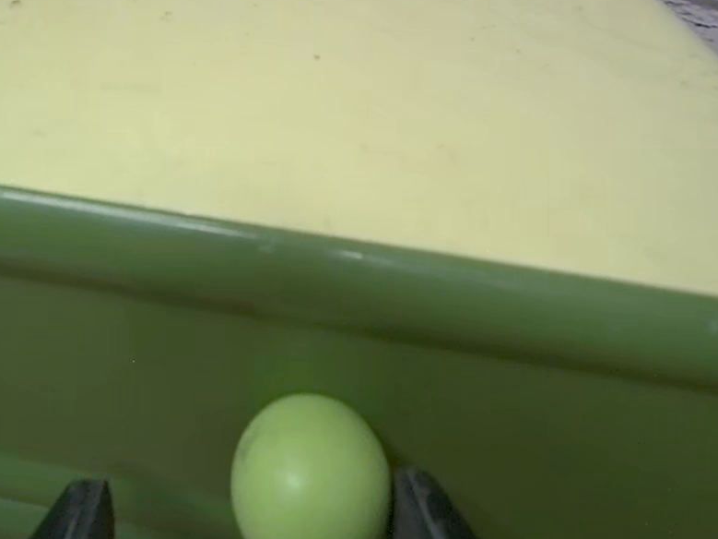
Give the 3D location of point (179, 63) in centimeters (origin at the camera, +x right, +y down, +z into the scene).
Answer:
(-3.6, -3.9, 11.7)

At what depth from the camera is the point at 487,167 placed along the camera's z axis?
4.14 inches

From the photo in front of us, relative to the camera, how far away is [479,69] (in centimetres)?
13.4

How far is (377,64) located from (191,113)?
0.146ft

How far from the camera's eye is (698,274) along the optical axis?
3.74 inches

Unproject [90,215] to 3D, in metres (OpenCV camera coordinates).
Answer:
(-0.038, -0.007, 0.083)

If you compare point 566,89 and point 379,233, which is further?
point 566,89

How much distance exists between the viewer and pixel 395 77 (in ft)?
0.412

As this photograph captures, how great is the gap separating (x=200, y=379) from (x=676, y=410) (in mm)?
69

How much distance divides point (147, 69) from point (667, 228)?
0.092 meters

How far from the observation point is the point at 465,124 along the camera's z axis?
0.116 meters

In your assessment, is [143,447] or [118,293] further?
[143,447]

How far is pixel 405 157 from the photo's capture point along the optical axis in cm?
10.4

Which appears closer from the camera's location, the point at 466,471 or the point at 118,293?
the point at 118,293

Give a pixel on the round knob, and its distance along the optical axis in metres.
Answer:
(311, 485), 0.089 metres

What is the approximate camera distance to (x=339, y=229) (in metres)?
0.088

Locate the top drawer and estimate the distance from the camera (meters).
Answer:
(643, 478), 0.109 meters

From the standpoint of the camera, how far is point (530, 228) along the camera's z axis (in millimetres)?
96

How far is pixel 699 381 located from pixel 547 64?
0.236 ft
